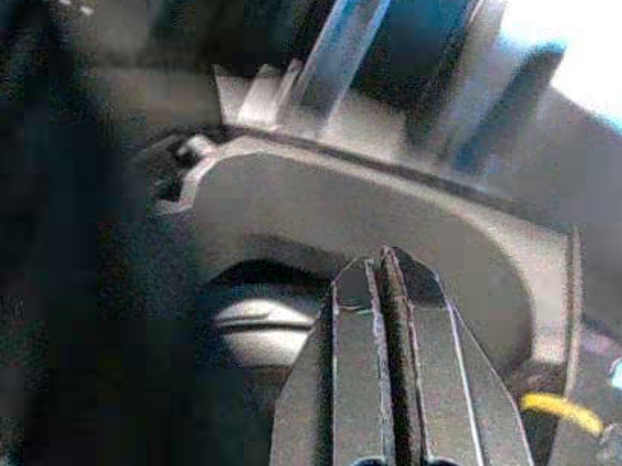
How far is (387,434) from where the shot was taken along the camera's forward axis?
71 millimetres

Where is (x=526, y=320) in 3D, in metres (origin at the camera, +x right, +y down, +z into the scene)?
(0.127, 0.051, 0.372)

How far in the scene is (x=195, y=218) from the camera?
466mm

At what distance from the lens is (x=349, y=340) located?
0.081 m

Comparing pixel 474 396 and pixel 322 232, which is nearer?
pixel 474 396

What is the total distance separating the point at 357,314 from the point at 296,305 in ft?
1.407

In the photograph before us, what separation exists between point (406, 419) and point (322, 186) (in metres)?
0.391

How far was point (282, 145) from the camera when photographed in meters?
0.478

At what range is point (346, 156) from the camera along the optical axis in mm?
456

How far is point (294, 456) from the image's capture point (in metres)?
0.071

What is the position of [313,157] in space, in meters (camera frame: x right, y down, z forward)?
(0.001, -0.057, 0.463)

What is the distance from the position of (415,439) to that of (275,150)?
41.3 cm

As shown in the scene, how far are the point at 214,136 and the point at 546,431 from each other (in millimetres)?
317

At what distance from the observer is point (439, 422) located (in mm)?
69

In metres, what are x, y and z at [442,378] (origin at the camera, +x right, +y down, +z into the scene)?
(0.015, 0.017, 0.074)

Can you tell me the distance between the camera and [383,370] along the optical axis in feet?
0.255

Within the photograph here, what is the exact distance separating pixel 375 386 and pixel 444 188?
1.197 feet

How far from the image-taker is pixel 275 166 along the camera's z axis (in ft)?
1.544

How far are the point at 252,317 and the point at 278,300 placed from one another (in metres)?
0.025

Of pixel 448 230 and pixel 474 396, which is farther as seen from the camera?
pixel 448 230
